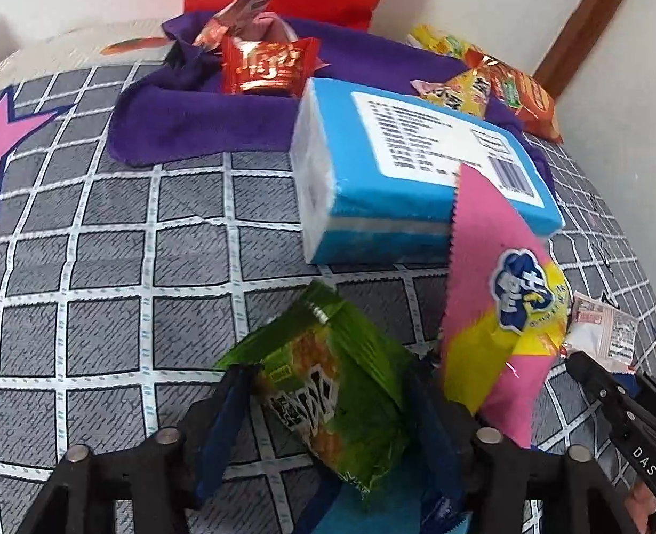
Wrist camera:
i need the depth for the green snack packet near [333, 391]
9.6 cm.
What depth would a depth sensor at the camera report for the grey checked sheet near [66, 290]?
11.5 cm.
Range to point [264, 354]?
10.7 cm.
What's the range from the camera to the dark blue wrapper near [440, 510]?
8.3 cm.
